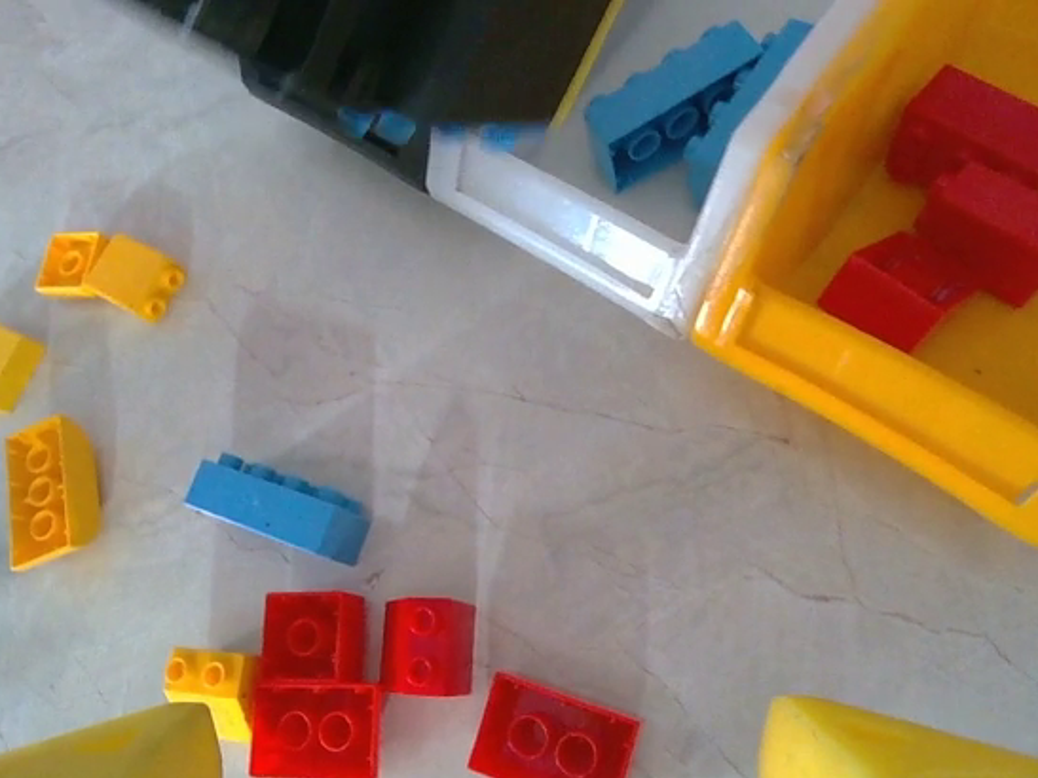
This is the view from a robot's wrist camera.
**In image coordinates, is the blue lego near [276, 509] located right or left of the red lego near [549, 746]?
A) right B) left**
B)

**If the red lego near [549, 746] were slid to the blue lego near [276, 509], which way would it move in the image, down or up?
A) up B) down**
A)

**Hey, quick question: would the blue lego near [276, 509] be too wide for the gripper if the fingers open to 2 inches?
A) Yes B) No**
B)

